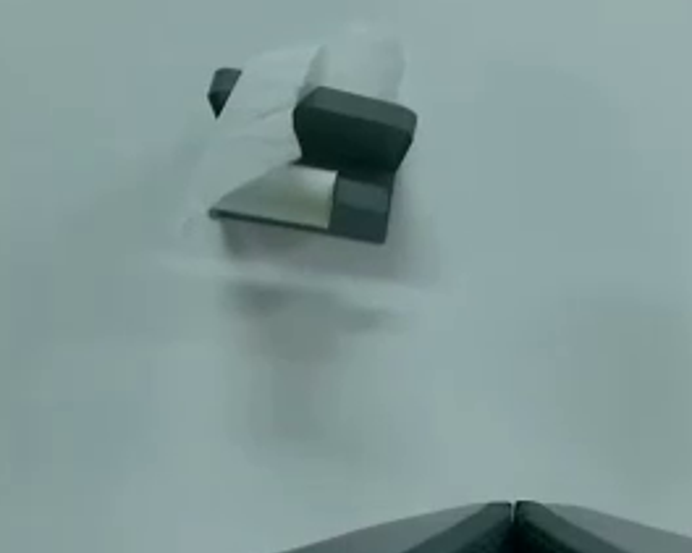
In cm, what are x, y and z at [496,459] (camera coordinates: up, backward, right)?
(-21.1, -39.9, 15.8)

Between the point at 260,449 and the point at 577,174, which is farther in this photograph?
the point at 577,174

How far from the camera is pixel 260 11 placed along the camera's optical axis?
476 mm

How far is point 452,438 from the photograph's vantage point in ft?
1.32

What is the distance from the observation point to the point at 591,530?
0.223ft

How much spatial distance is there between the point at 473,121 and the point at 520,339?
27.2cm

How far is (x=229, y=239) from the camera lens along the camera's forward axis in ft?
1.42

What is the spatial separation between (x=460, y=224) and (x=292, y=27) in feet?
1.04

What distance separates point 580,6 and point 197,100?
567mm

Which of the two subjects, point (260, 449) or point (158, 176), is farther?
point (158, 176)

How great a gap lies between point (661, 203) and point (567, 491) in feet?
1.44

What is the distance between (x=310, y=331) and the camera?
42.1 cm

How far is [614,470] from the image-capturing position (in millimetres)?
394

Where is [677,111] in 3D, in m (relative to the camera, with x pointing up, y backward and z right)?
(0.297, -0.472, 0.510)

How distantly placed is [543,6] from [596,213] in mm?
341

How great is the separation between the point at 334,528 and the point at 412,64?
538mm

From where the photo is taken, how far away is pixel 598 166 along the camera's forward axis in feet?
1.48

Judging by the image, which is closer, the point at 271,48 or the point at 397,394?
the point at 397,394

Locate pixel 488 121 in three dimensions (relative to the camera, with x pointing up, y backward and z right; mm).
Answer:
(196, -457, 164)

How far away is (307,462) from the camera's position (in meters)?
0.40

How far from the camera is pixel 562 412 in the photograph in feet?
1.33
